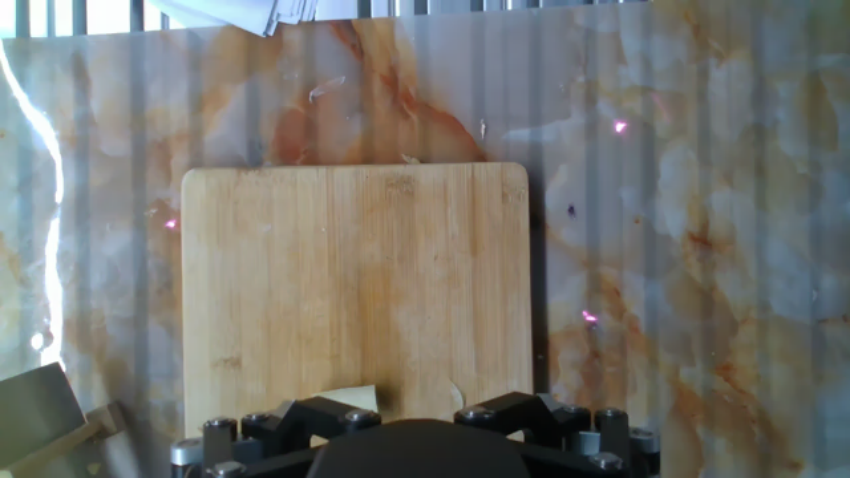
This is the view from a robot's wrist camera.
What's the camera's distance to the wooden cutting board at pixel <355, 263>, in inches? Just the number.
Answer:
16.0
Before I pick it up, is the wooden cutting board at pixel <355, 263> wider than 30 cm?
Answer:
No
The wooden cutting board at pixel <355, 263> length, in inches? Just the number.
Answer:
9.2
